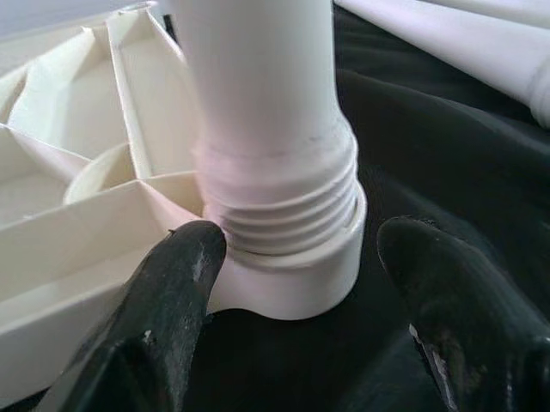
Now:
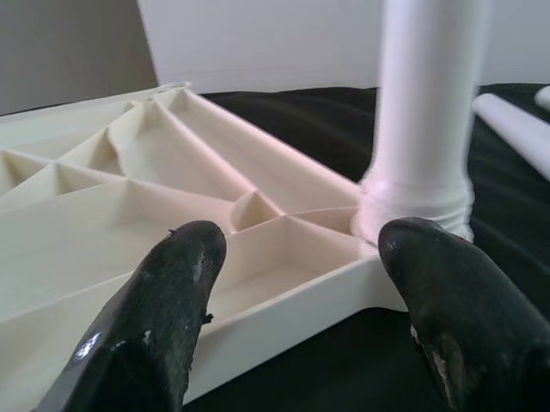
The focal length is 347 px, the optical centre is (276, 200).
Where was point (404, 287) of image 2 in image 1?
on the gripper
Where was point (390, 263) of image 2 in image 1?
on the gripper
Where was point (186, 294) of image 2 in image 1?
on the gripper
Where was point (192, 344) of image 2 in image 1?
on the gripper
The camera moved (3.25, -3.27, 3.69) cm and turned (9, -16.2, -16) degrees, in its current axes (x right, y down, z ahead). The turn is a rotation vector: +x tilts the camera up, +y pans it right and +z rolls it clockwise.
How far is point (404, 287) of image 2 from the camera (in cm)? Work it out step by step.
Match in image 1: it moves with the camera, so can't triangulate
Depth by eye ≈ 8.4 cm
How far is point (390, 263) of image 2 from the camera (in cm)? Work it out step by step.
Match in image 1: it moves with the camera, so can't triangulate
Depth by eye ≈ 9.1 cm
